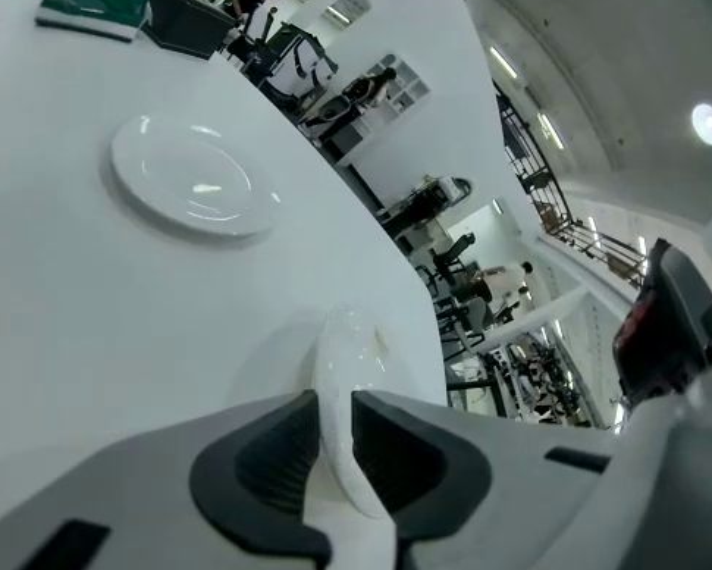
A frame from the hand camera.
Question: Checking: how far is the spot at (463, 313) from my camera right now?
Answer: 2.42 m

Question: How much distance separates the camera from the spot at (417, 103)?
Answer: 2.92 m

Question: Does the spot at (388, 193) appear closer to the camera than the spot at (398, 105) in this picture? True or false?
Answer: false

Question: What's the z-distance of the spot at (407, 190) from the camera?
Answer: 3.75 m

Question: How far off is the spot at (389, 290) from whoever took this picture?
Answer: 0.35 m

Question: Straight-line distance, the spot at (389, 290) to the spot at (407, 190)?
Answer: 3.90 m

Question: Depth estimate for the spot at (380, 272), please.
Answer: 0.35 m

